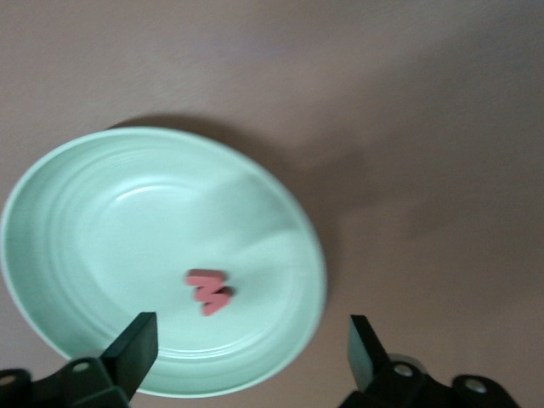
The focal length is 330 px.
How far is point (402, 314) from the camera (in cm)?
23.9
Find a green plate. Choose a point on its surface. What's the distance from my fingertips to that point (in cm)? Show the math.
Where the fingertips would meet: pixel (253, 332), depth ~ 16.4 cm
Green plate: pixel (280, 229), depth ~ 19.9 cm
Ahead = object depth - fingertip depth = 19.9 - 16.4 = 3.5 cm
Right of the fingertips ~ 1.4 cm
Down from the fingertips ~ -4.9 cm
Straight-line distance = sqrt(ahead**2 + right**2 + down**2) = sqrt(3.5**2 + 1.4**2 + (-4.9)**2) = 6.2 cm
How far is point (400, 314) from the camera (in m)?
0.239
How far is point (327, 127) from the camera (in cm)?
18.7
